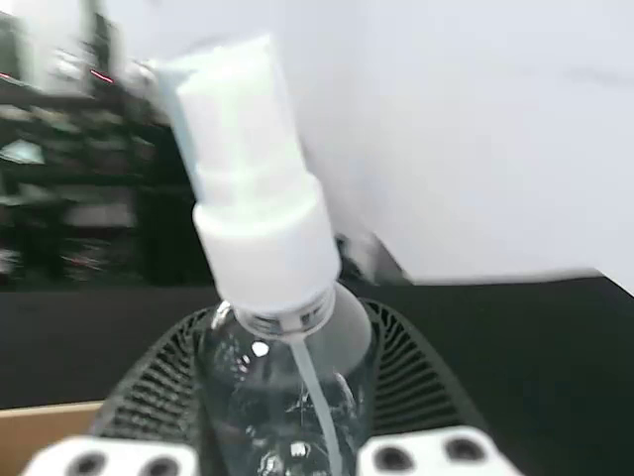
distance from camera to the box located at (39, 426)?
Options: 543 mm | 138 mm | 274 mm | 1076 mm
274 mm
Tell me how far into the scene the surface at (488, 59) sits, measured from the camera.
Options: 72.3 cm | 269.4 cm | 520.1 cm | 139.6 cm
72.3 cm
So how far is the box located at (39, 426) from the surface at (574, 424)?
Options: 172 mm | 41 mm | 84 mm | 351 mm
351 mm
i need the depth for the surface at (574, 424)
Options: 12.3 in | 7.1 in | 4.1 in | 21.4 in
12.3 in
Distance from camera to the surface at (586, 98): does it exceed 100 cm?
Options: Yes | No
No
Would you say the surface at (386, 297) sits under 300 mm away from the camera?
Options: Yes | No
No
